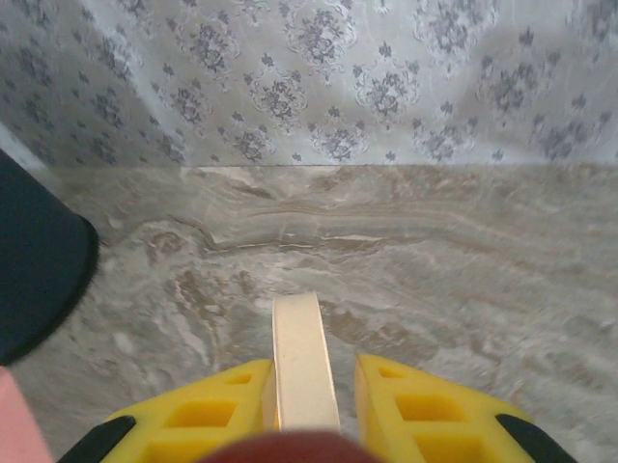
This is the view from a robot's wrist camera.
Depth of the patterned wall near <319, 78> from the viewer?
38.2 cm

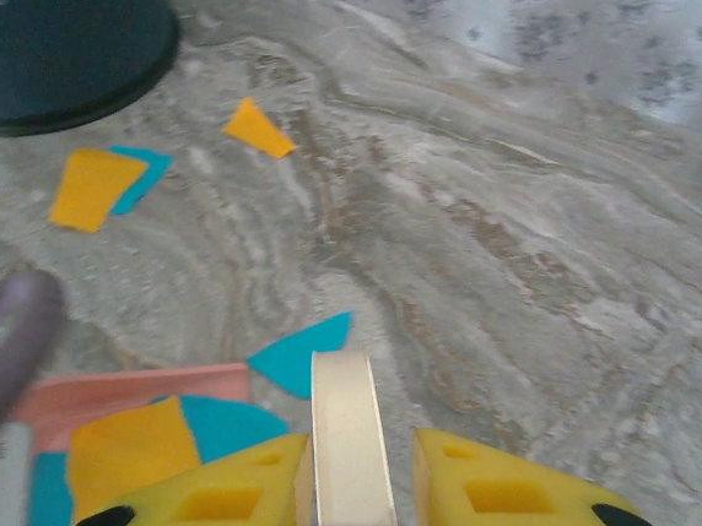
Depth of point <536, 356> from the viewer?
30.4 cm

